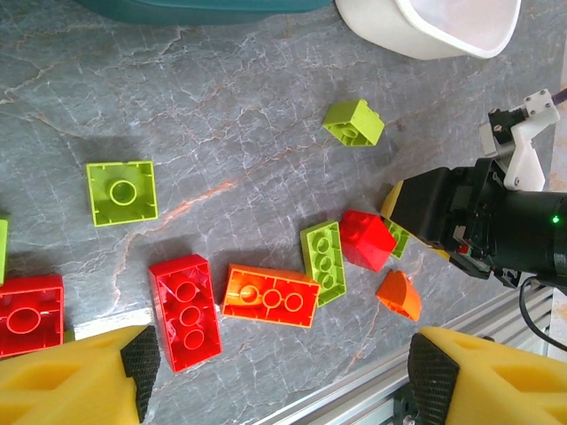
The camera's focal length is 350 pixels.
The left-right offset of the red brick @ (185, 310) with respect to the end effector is 2 in to the left.
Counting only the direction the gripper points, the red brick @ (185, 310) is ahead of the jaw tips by 4 in.
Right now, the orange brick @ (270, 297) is 6 in from the gripper tips.
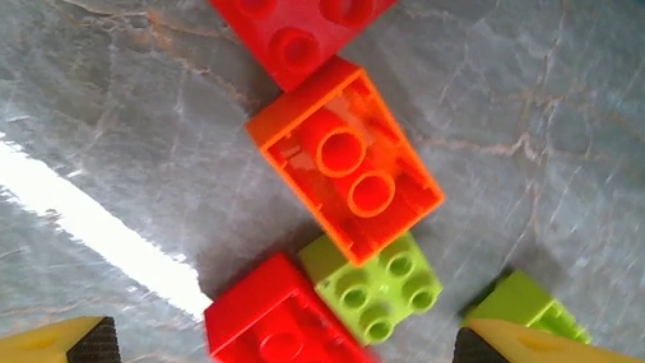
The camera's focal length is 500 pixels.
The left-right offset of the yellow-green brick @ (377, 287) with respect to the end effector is 1 in to the right.
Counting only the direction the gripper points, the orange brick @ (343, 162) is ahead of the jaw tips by 2 in.
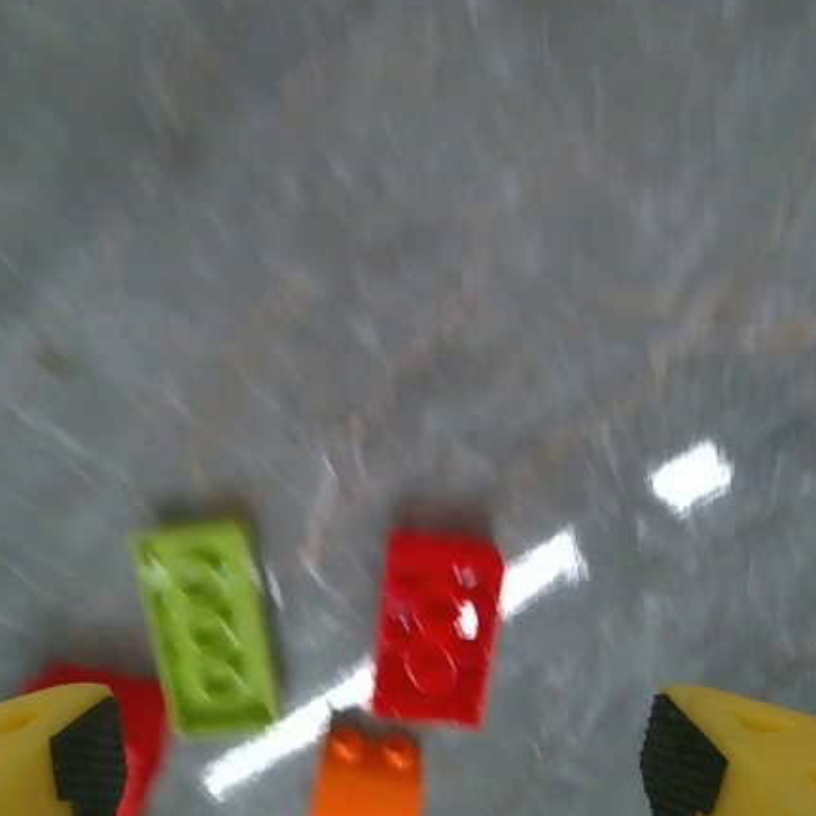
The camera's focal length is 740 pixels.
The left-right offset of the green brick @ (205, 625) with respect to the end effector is 2 in to the left.
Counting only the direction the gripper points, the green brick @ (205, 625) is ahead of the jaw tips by 4 in.
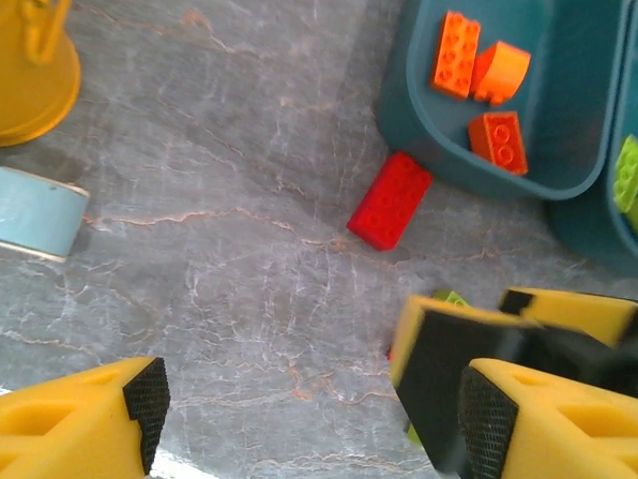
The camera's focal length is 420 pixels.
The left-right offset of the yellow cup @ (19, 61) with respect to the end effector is 5 in to the left.
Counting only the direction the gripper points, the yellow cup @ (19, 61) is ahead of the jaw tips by 5 in.
